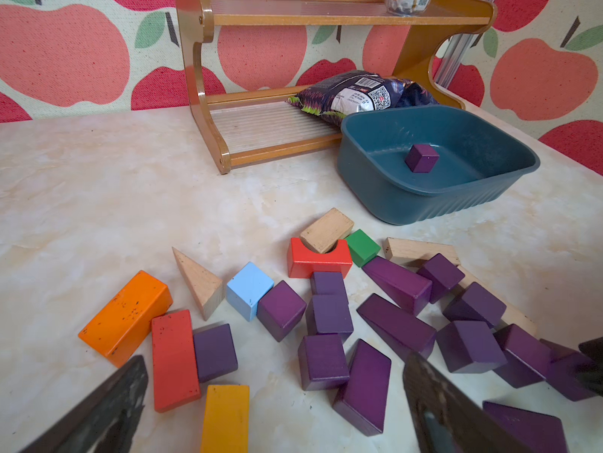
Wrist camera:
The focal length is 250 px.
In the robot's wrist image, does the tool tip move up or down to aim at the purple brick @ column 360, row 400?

down

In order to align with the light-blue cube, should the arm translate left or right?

left

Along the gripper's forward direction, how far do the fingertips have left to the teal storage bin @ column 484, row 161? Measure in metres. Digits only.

0.30

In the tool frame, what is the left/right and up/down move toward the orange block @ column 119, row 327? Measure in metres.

left by 0.11, down by 0.06

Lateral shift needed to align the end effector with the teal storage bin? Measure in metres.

right by 0.31

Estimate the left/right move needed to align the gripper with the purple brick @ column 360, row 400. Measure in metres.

right by 0.06

